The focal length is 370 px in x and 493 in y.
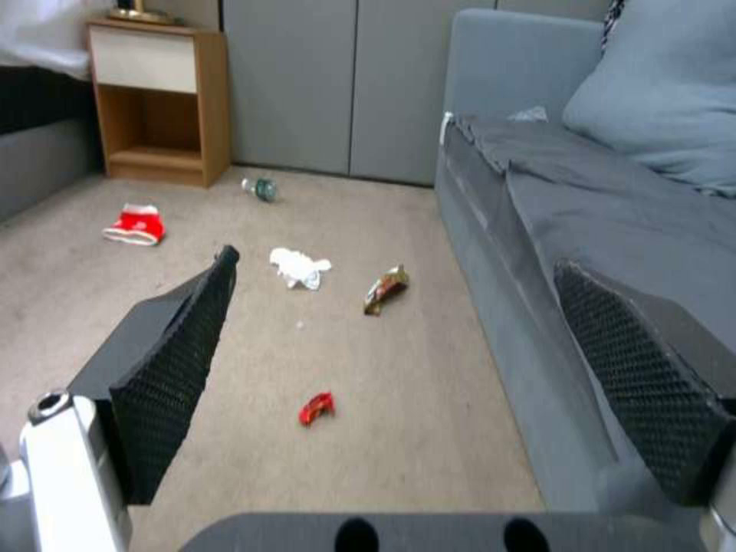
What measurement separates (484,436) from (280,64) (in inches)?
56.80

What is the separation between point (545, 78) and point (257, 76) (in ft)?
3.841

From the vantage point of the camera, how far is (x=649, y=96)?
0.940 m

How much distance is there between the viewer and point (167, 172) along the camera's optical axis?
4.879 ft

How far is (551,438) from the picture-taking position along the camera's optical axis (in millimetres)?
557

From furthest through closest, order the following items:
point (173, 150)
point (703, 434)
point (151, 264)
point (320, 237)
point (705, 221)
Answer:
point (173, 150) > point (320, 237) > point (151, 264) > point (705, 221) > point (703, 434)

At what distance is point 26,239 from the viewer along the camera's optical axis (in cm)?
104.5

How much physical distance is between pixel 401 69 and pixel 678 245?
4.270 feet

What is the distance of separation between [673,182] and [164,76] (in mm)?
1531

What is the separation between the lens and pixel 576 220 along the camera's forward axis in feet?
1.832

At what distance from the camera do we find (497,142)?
923mm

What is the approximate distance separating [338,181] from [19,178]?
1.101m

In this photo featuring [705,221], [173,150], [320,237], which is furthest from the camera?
[173,150]

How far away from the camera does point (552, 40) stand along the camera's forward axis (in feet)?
4.457

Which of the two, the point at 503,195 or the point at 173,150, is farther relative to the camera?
the point at 173,150

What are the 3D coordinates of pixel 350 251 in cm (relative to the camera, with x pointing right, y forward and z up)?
(-6.0, 118.3, 6.2)

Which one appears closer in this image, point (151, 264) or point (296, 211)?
point (151, 264)

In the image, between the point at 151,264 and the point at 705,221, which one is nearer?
the point at 705,221

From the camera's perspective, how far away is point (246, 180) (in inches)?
58.46

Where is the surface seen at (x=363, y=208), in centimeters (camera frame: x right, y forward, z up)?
(-2.8, 148.5, 20.2)

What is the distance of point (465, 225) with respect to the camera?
1.097 m

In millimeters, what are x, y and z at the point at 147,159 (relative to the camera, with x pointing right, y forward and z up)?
(-883, 1486, 353)

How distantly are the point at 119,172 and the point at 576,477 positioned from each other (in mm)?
1679
